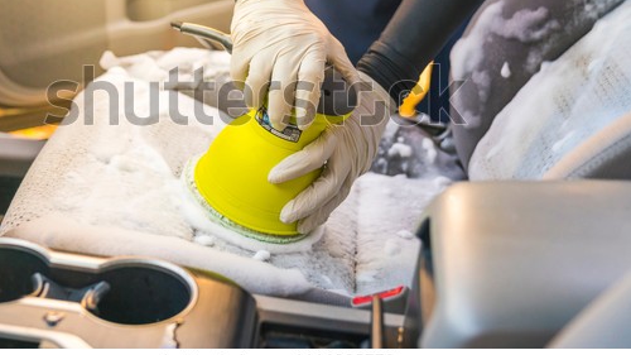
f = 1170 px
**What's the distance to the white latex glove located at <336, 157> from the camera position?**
112.7 cm

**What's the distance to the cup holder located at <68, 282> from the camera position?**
91.2 cm

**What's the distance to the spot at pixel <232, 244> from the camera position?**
109.2 cm

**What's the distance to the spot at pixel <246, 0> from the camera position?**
115.9 cm

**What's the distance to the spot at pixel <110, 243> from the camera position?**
104.6 cm

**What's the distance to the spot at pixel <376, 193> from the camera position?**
123.7 cm

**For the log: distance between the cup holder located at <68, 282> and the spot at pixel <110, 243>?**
13.6 cm

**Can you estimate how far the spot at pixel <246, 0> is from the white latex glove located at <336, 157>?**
17.9 cm

